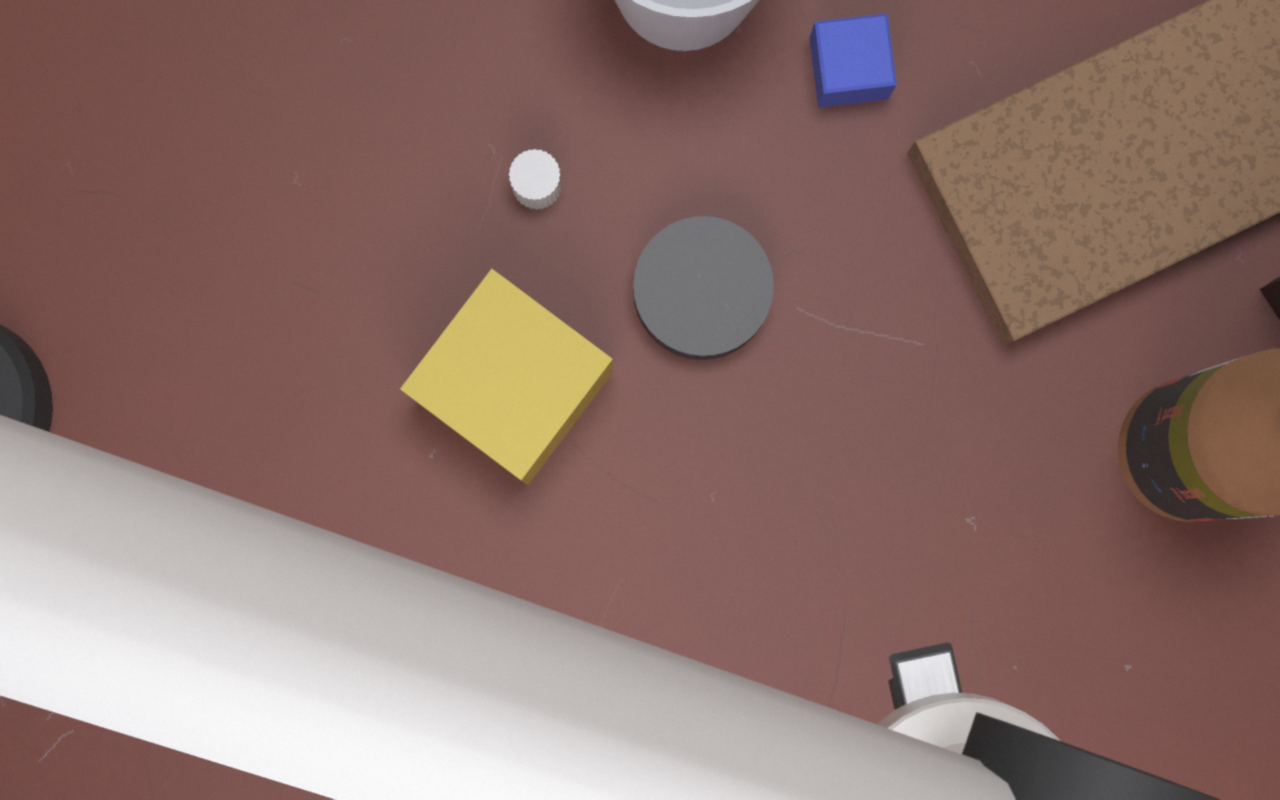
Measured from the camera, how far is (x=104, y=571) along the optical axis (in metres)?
0.37

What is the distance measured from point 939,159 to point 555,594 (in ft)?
0.78

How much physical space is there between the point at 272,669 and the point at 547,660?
0.05 m

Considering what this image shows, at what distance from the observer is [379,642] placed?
1.261ft

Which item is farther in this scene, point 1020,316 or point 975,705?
point 1020,316

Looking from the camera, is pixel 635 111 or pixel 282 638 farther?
pixel 635 111

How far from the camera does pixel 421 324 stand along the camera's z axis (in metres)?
0.91

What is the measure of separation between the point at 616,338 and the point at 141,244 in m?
0.20

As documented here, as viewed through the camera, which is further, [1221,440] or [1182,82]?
[1182,82]

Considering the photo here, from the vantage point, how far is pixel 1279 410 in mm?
740

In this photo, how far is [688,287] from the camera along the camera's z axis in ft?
2.92

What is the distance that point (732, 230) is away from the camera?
89.3 cm

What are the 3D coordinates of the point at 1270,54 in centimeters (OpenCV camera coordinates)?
(25.8, -14.2, 89.3)

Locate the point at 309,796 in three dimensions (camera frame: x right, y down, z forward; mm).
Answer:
(-136, 163, 896)

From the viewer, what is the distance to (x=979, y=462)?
0.91m

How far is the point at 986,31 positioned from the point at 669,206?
153 millimetres

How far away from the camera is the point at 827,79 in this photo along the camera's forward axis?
0.89m
